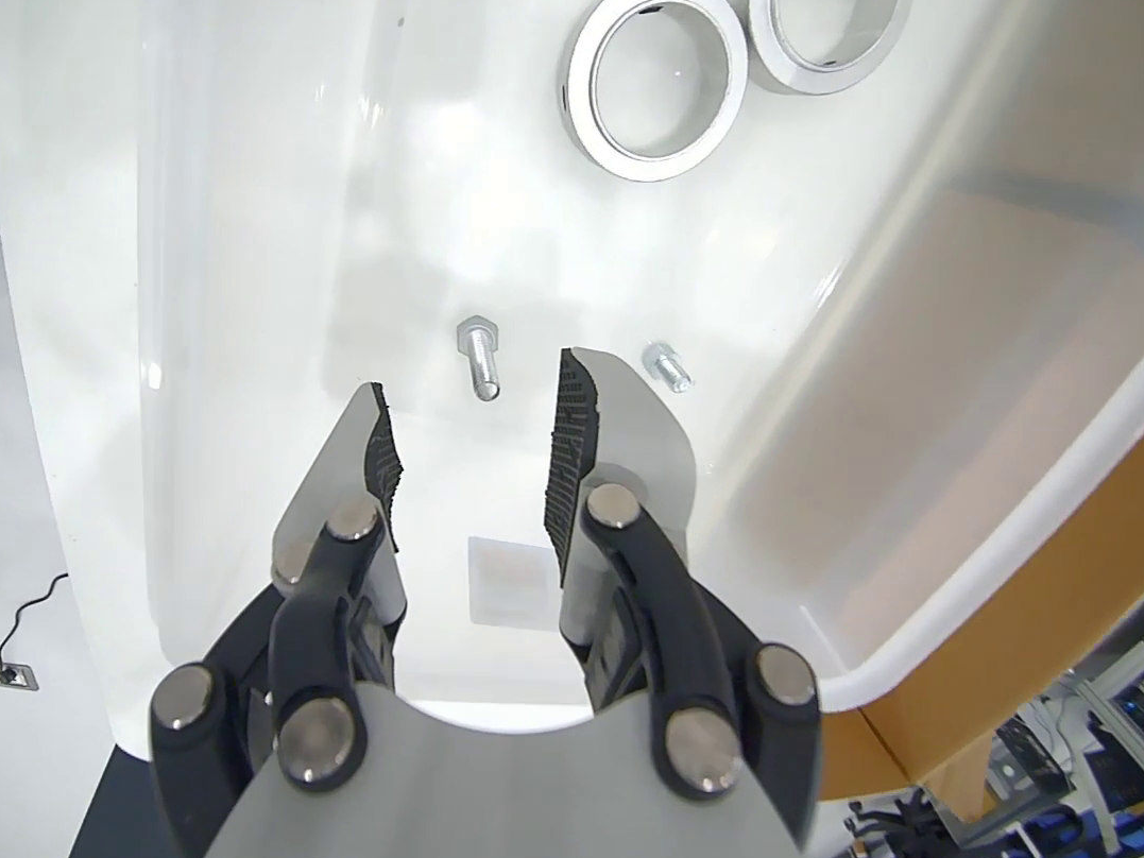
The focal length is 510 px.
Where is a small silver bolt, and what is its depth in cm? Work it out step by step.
Pixel: (478, 358)
Endpoints: (476, 315), (479, 398)
Size in the image = √((479 - 476)² + (398 - 315)²) = 83 px
Actual size ≈ 2.8 cm
Distance = focal length · actual size / size in the image = 510 · 2.8 / 83 = 17.2 cm
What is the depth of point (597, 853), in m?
0.050
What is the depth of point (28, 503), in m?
1.012
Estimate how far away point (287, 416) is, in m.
0.189
